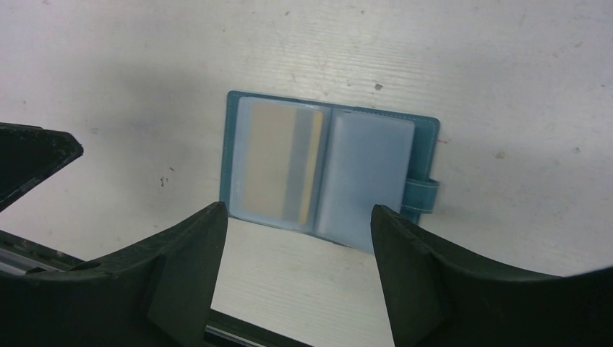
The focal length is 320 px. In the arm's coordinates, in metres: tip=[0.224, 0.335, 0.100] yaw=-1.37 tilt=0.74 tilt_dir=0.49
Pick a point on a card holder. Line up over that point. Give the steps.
Card holder: at (332, 167)
Where the gripper would land: (328, 179)
Error right in the image ≈ 0.003 m
Error up in the image ≈ 0.009 m
Image right, in the arm's axes = (cos(yaw), sin(yaw)) = (cos(-1.37), sin(-1.37)) = (0.199, -0.980)
Image up, in the arm's axes = (-sin(yaw), cos(yaw)) = (0.980, 0.199)
Move = error right × image right + error up × image up = 0.003 × (0.199, -0.980) + 0.009 × (0.980, 0.199) = (0.009, -0.001) m
New position = tip + move = (0.224, 0.335) + (0.009, -0.001) = (0.233, 0.334) m
Length of the move = √(0.009² + (-0.001)²) = 0.009 m
Lined up before moving (within 0.02 m)? 0.009 < 0.02, so yes
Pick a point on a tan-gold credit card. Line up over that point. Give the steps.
Tan-gold credit card: at (278, 163)
Where the gripper would land: (328, 179)
Error right in the image ≈ -0.039 m
Error up in the image ≈ 0.011 m
Image right, in the arm's axes = (cos(yaw), sin(yaw)) = (cos(-1.37), sin(-1.37)) = (0.199, -0.980)
Image up, in the arm's axes = (-sin(yaw), cos(yaw)) = (0.980, 0.199)
Move = error right × image right + error up × image up = -0.039 × (0.199, -0.980) + 0.011 × (0.980, 0.199) = (0.003, 0.040) m
New position = tip + move = (0.224, 0.335) + (0.003, 0.040) = (0.227, 0.375) m
Length of the move = √(0.003² + 0.040²) = 0.040 m
Lined up before moving (within 0.02 m)? 0.040 ≥ 0.02, so no
